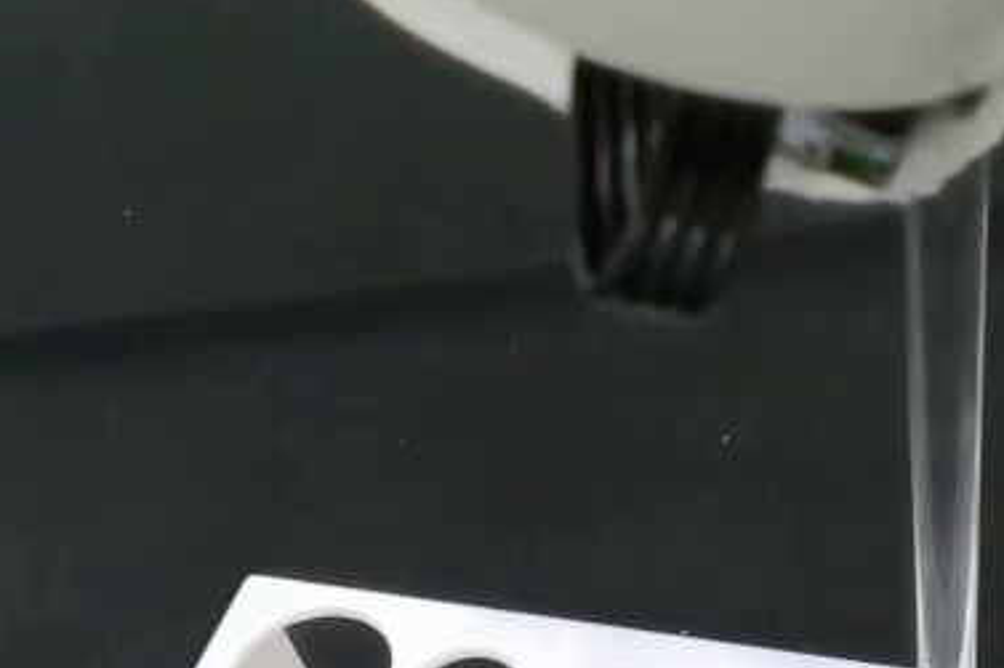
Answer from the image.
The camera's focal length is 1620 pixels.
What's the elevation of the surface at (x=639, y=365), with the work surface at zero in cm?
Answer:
0.0 centimetres.
